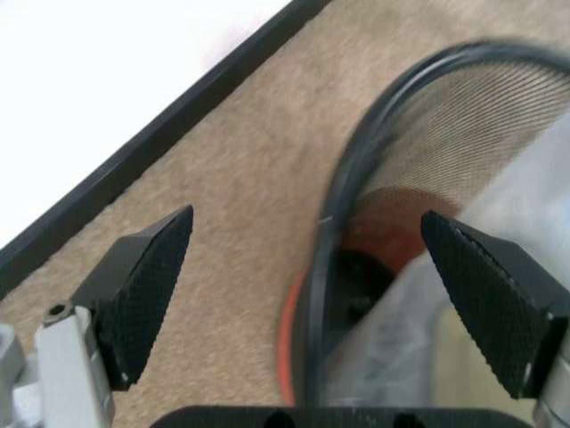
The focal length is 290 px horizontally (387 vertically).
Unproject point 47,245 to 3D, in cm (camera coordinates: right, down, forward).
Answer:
(-25.5, 2.6, 30.8)

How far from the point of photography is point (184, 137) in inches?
15.11

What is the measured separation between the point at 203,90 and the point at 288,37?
6.09 inches

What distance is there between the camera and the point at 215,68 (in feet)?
1.15

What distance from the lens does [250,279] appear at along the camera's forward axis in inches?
14.09

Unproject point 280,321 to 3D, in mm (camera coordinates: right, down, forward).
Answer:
(-5, 98, 352)

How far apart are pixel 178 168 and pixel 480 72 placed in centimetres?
32.9

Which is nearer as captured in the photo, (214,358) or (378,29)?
(214,358)

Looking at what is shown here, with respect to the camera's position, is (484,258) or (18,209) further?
(18,209)

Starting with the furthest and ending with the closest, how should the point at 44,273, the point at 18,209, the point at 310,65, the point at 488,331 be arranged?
1. the point at 310,65
2. the point at 44,273
3. the point at 18,209
4. the point at 488,331

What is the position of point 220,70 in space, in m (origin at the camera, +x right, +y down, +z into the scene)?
(-0.079, -0.133, 0.359)

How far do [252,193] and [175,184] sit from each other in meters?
0.10

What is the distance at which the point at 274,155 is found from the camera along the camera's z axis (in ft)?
1.31

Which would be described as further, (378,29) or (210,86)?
(378,29)

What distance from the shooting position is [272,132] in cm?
40.6

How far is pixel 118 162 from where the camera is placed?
0.32m

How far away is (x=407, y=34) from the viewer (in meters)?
0.48

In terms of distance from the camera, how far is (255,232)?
37.2 cm

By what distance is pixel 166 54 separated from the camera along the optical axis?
0.30 metres

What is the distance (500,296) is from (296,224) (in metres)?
0.30

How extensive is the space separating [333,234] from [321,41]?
0.40m

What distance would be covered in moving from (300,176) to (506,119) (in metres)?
0.26

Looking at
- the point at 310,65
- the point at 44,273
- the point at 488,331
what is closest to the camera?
the point at 488,331
